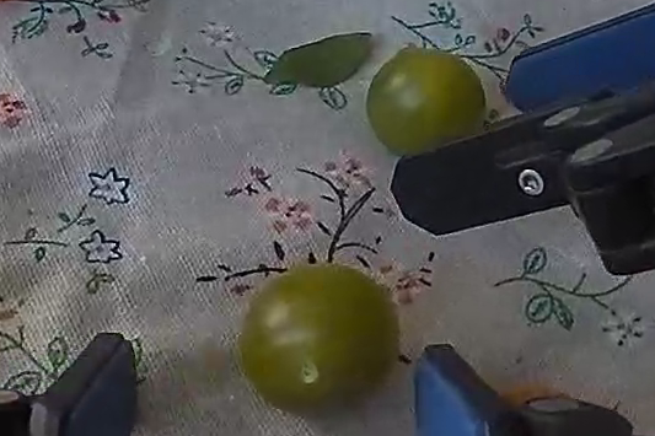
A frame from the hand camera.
1. the spot where the green fruit seen at column 320, row 334 is: what camera-relative move (left/right, up/down, forward/back) gets the green leaf seen at column 323, row 58 there? Report lengths in millimetres. A rough figure will do. Positive means left and down and forward.
5, 56, -78
2. Is the green fruit seen at column 320, row 334 less than 10 millimetres wide?
No.
